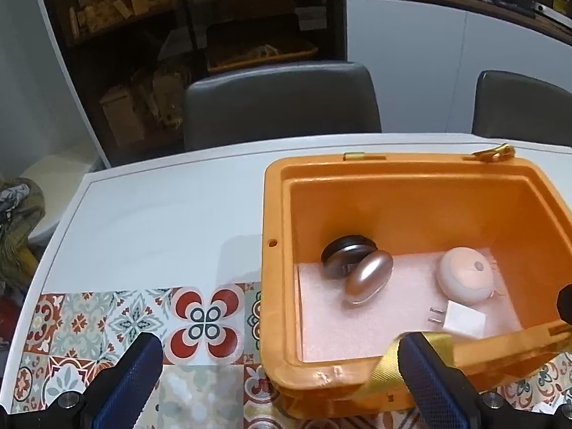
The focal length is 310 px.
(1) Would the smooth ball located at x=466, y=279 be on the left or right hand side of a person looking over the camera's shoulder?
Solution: Right.
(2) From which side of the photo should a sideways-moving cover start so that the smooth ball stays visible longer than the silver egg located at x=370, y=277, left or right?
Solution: Left.
